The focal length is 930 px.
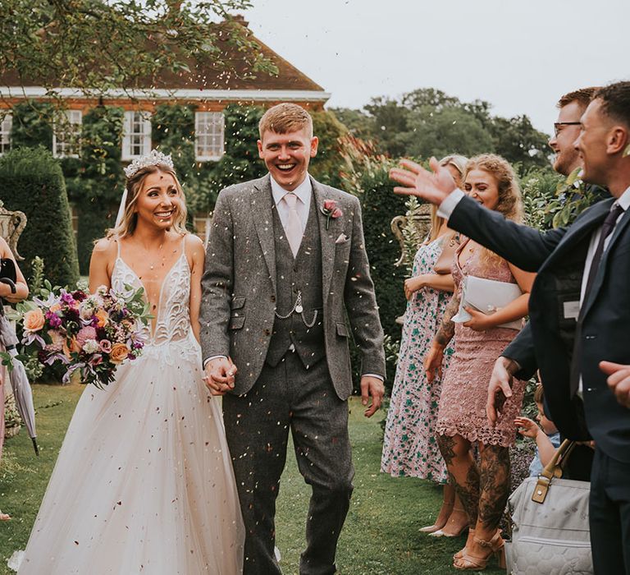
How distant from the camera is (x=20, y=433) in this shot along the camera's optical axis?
9.41 m

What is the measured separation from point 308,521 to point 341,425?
483 millimetres

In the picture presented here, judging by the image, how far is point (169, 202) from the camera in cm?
492

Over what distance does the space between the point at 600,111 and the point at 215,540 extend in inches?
111

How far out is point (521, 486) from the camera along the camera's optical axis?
3.43 m

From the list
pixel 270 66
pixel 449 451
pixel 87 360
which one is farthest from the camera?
pixel 270 66

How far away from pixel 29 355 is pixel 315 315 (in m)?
1.47

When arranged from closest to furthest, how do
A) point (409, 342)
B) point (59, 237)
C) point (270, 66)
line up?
point (409, 342)
point (270, 66)
point (59, 237)

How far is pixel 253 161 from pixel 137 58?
17968 mm

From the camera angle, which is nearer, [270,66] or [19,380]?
[19,380]

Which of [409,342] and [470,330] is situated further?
[409,342]

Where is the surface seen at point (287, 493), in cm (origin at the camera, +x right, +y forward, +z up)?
(-21, 711, -158)

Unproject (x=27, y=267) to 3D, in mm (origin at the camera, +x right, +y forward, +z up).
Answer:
(-4098, 13188, 286)

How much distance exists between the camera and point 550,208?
401 cm

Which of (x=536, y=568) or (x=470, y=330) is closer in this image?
(x=536, y=568)

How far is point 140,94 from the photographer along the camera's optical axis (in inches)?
936

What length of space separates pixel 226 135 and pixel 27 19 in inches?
934

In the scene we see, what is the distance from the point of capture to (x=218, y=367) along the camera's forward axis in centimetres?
407

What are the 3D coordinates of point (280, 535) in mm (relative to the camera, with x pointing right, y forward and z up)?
(-223, 5930, -1585)

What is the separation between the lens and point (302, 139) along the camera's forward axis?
426 cm

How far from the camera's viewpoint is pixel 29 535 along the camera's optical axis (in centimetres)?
575

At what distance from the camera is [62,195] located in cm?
1379

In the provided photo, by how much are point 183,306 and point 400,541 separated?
85.1 inches
